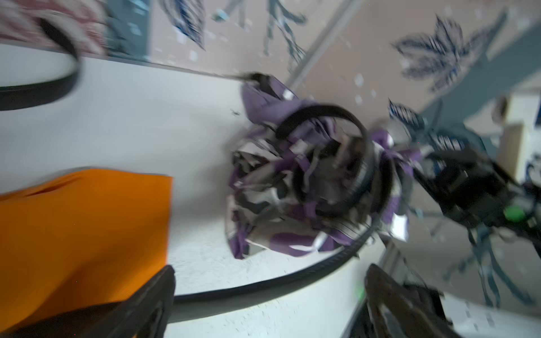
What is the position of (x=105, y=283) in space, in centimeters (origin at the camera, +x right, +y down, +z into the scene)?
(-20.5, 13.9, 23.7)

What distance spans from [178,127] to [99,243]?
249 millimetres

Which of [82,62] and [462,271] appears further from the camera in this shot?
[462,271]

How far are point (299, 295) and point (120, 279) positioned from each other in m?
0.31

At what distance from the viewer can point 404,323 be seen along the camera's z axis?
2.73 inches

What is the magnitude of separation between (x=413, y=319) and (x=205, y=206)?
353 millimetres

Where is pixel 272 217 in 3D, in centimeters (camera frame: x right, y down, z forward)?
(0.5, 6.4, 25.0)

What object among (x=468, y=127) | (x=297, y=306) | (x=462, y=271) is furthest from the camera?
(x=462, y=271)

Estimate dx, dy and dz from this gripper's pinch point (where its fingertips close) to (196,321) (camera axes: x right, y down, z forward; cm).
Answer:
(-10.5, 16.2, 18.0)

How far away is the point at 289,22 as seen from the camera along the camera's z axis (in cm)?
64.1

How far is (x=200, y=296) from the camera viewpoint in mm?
119

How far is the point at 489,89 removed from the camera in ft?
1.51

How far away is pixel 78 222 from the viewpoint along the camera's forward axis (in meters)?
0.25

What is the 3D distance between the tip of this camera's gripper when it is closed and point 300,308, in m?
0.36

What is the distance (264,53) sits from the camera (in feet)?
2.27

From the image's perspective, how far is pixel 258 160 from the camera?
0.39 metres

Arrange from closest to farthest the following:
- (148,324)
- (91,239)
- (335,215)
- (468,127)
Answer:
(148,324)
(335,215)
(91,239)
(468,127)

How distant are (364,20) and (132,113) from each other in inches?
29.33

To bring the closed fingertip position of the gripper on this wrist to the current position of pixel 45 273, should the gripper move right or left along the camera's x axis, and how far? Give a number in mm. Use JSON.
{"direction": "left", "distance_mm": 242}

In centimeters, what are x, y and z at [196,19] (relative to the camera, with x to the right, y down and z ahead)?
(-18.7, -35.3, 49.1)

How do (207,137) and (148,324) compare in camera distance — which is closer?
(148,324)

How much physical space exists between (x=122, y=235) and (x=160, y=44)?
0.45m

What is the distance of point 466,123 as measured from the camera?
1.639 feet

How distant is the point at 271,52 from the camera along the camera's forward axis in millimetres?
702

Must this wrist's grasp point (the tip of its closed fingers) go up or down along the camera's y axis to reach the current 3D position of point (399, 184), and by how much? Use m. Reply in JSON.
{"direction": "up", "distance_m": 0.031}

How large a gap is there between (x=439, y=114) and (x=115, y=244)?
2.557ft

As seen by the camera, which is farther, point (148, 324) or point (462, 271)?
point (462, 271)
